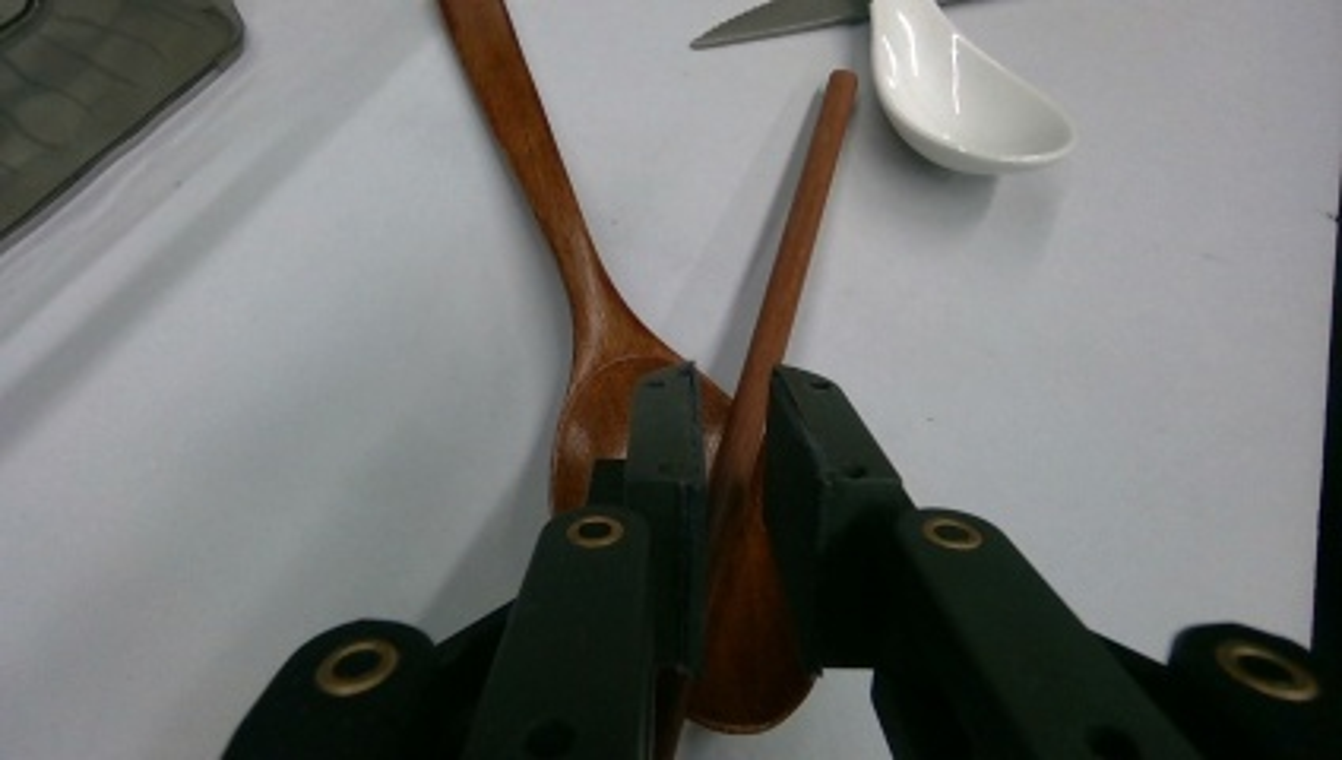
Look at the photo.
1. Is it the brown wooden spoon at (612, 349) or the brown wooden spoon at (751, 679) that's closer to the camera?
The brown wooden spoon at (751, 679).
